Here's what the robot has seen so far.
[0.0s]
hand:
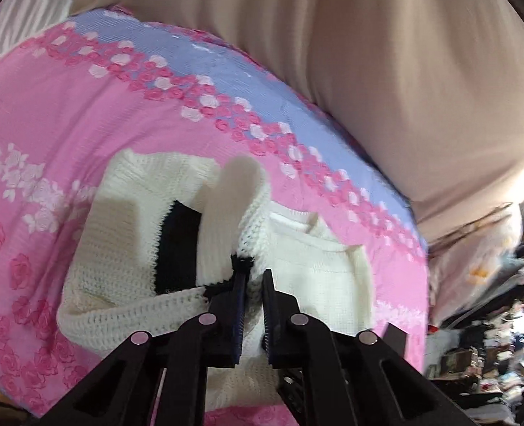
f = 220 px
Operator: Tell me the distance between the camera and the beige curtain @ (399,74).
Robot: 35.4 centimetres
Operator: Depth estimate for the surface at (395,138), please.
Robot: 51.5 centimetres
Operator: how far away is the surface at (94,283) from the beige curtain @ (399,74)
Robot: 62.0 centimetres
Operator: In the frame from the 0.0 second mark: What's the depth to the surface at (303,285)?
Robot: 28.1 centimetres
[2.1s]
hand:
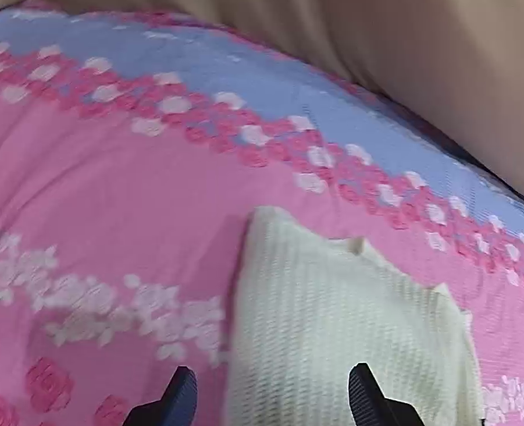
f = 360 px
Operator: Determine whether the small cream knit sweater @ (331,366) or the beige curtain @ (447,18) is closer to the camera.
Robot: The small cream knit sweater
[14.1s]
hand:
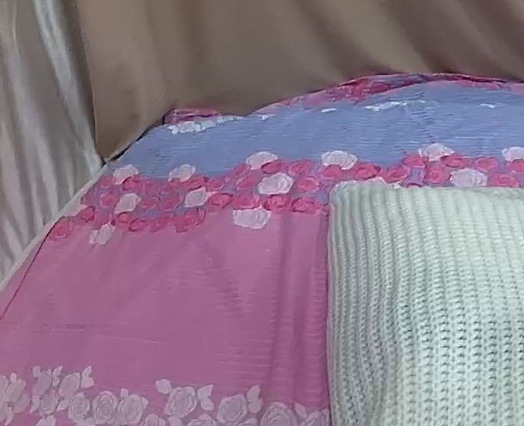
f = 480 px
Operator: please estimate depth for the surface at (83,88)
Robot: 62.6 centimetres
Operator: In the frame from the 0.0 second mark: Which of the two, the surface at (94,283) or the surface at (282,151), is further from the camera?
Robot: The surface at (282,151)
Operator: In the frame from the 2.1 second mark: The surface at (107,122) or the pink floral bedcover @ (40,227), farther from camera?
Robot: The surface at (107,122)
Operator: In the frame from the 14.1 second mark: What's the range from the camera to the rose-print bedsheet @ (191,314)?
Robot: 36.5 centimetres
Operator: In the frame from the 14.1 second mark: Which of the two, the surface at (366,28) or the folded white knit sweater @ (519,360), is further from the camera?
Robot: The surface at (366,28)
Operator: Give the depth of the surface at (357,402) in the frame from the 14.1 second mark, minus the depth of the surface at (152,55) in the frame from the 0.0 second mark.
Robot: -9.5 centimetres
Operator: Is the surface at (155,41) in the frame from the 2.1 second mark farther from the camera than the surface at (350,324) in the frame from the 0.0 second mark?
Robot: Yes
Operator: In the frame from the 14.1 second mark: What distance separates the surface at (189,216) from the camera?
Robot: 48.6 centimetres
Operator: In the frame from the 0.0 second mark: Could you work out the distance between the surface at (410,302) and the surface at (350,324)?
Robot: 43.0 centimetres
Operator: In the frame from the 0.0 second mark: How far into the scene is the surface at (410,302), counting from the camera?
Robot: 54.4 centimetres
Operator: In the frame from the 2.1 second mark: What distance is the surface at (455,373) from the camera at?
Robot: 24.4 centimetres
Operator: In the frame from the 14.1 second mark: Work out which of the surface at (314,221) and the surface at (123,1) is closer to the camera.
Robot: The surface at (314,221)
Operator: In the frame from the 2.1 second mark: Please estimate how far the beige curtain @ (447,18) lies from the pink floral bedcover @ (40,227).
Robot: 56.4 centimetres
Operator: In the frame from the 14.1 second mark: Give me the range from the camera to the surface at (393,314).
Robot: 22.3 centimetres
